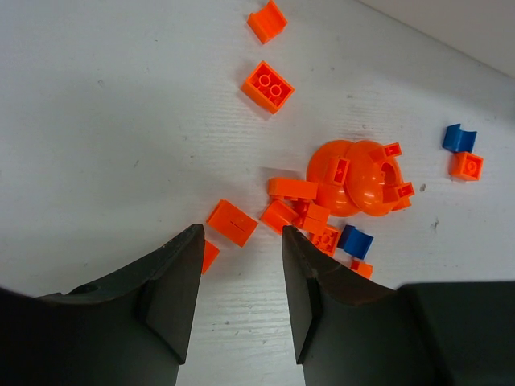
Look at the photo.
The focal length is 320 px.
Query: Using the small orange lego at [228, 220] as the anchor, which vertical direction in the image is the blue brick at [459, 141]? Answer up or down.
Result: Up
Query: To come in line with the gripper, should the blue brick at [459, 141] be moved right or left in this photo?
Result: Left
Query: Which lateral side of the small orange lego at [228, 220], as seen in the photo, are the fingertips on?
Result: Right
Query: moving the gripper 6 inches forward: do the fingertips end up short of the blue brick at [459, 141]? Yes or no?
Result: No
